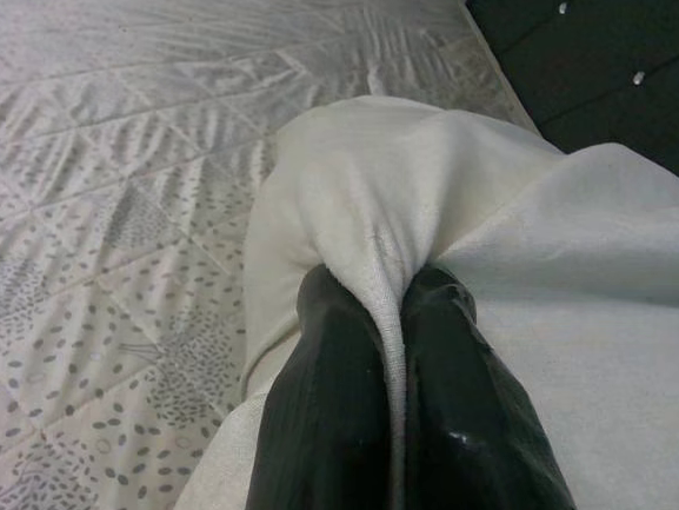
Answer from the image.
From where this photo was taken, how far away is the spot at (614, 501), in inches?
Around 3.2 inches.
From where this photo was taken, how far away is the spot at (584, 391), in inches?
Around 3.9 inches.
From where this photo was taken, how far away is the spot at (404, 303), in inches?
Around 3.1 inches.
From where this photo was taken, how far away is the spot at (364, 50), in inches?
Around 36.4 inches.
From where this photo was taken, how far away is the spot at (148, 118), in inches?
Around 23.7 inches.
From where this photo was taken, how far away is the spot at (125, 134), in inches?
Around 22.4 inches.
